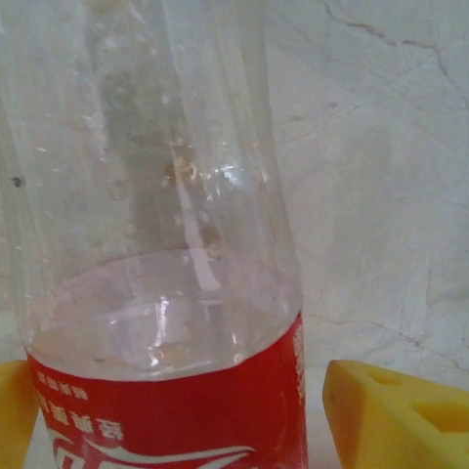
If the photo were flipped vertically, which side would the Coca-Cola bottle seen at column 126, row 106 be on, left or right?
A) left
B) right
A
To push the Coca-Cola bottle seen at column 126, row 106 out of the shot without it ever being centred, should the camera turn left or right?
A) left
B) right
B
